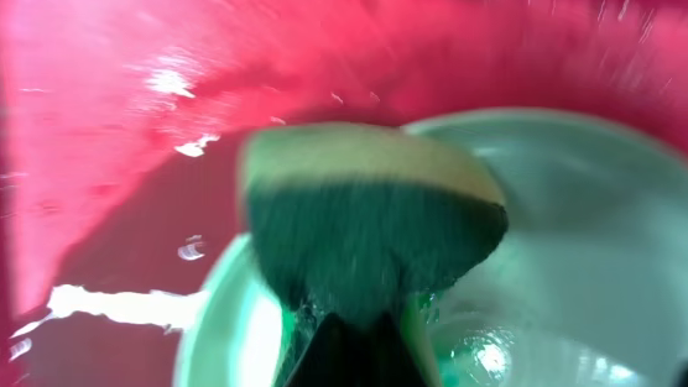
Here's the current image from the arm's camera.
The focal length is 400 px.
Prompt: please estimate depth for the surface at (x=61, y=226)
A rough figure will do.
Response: 13 centimetres.

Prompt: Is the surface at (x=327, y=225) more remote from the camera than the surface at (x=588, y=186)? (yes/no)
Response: No.

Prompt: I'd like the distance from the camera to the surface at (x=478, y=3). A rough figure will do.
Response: 12 centimetres.

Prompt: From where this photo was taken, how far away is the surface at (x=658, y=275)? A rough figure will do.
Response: 15 centimetres.

